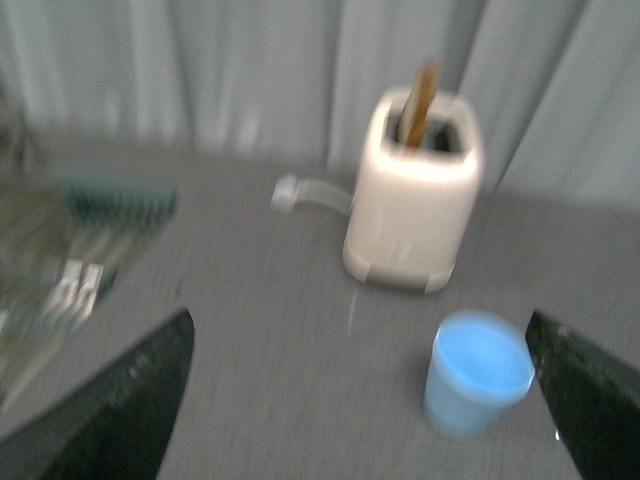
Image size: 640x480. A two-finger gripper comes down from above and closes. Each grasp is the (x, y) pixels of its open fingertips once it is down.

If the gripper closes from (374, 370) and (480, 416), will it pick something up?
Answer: No

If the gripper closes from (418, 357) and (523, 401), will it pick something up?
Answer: Yes

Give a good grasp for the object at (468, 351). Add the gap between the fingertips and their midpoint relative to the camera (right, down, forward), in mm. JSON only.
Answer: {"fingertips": [[427, 339], [525, 399]], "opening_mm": 90, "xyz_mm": [132, 105, 341]}

